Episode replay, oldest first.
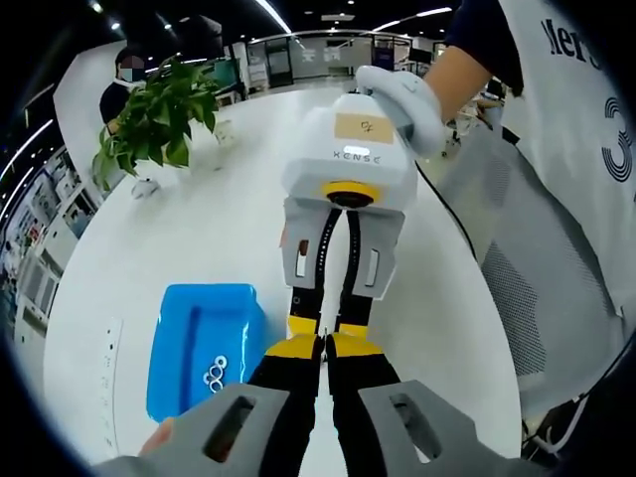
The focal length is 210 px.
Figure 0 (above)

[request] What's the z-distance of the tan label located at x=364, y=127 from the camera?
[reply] about 0.082m
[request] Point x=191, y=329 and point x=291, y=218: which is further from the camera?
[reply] point x=191, y=329
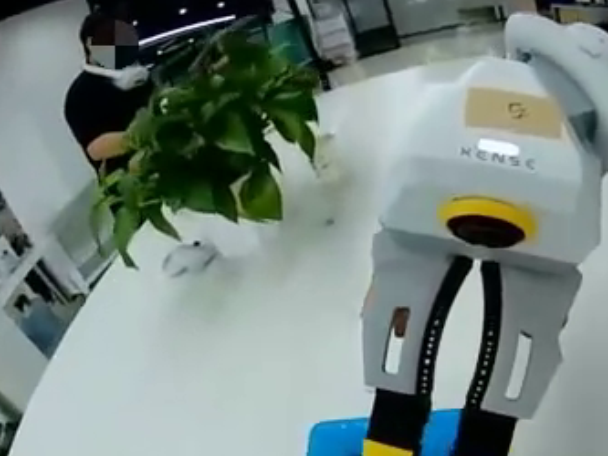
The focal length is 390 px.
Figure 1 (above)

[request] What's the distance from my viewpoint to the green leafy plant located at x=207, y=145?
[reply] about 0.460m
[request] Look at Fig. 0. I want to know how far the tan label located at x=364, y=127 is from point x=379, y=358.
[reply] about 0.100m
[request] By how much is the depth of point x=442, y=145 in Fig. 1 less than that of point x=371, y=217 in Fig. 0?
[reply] 0.051m
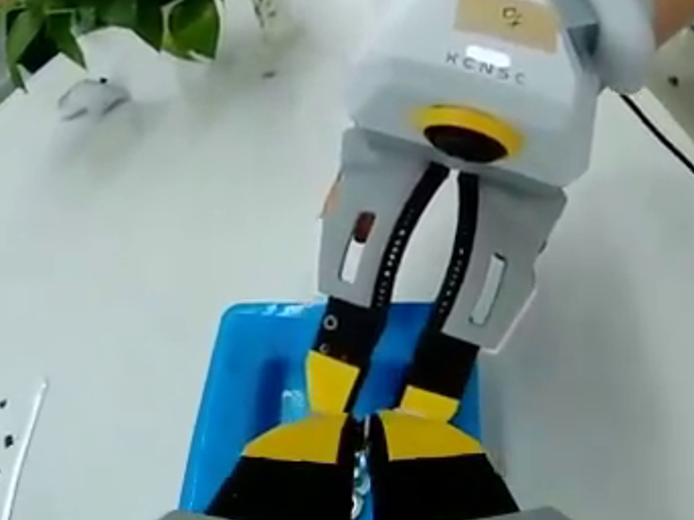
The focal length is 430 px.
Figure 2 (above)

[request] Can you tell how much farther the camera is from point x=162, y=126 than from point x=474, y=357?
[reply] about 0.301m
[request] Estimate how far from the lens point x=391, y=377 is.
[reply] about 0.227m
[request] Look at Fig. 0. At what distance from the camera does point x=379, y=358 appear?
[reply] about 0.076m
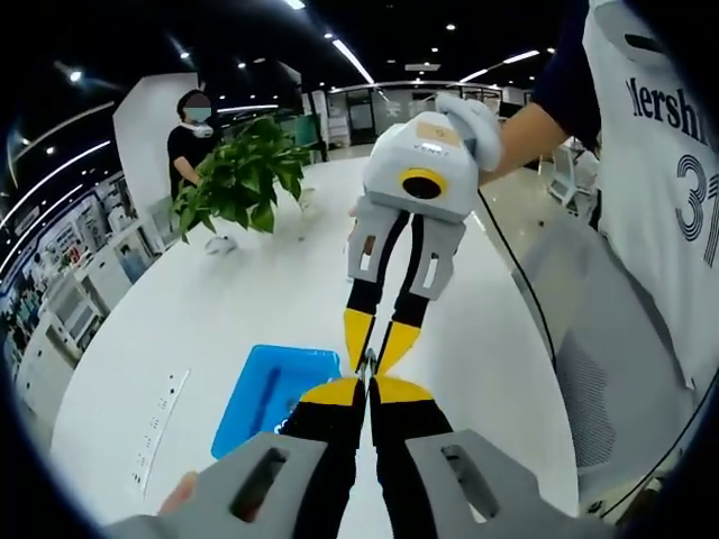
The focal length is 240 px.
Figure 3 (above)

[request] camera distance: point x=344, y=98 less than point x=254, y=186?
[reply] no
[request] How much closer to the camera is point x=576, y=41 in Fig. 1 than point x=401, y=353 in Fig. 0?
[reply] 0.097m
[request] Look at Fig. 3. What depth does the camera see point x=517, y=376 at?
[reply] about 0.238m
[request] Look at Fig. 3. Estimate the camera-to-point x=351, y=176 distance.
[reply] about 1.107m
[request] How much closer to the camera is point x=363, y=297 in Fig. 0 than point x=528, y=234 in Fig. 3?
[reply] 1.697m
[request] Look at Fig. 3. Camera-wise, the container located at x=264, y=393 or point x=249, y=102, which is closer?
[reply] the container located at x=264, y=393
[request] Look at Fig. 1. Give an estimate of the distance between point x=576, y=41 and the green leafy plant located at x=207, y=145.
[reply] about 0.424m
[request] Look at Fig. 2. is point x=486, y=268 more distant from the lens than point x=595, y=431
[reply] no
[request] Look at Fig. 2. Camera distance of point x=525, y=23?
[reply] about 0.084m
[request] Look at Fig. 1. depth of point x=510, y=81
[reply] about 0.094m
